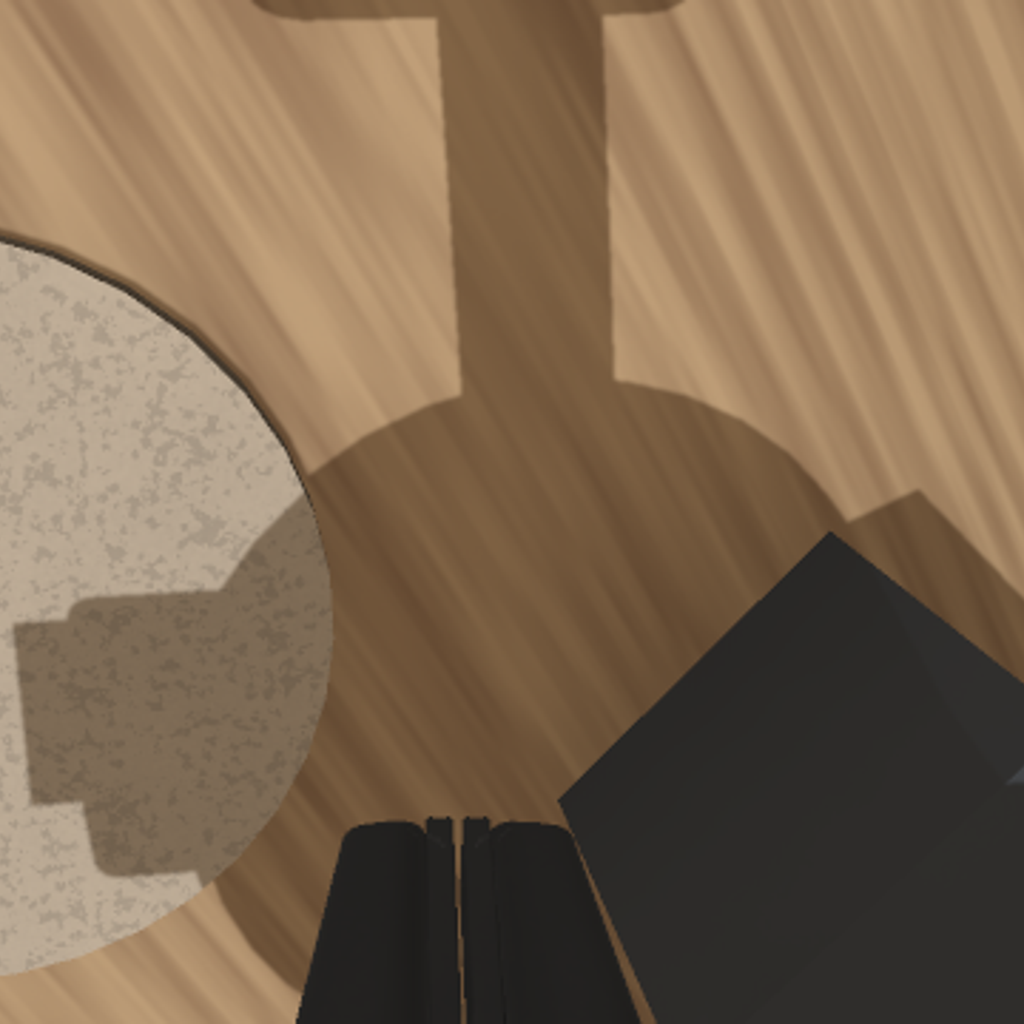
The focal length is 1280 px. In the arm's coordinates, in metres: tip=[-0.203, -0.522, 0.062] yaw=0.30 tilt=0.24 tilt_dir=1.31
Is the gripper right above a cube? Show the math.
Cube: pixel (903, 840)
Going straight down, the gripper lands at: (382, 598)
Offset right in the picture ≈ 0.042 m
Offset up in the picture ≈ -0.007 m
Picture right, in the arm's axes = (cos(yaw), sin(yaw)) = (cos(0.30), sin(0.30)) = (0.955, 0.296)
Picture up, in the arm's axes = (-sin(yaw), cos(yaw)) = (-0.296, 0.955)
Move = offset right * picture right + offset up * picture up = 0.042 * (0.955, 0.296) + (-0.007) * (-0.296, 0.955) = (0.042, 0.006) m
New position = tip + move = (-0.203, -0.522) + (0.042, 0.006) = (-0.161, -0.516) m
Length of the move = sqrt(0.042^2 + 0.006^2) = 0.042 m
Lined up (within 0.02 m)? 0.042 >= 0.02, so no
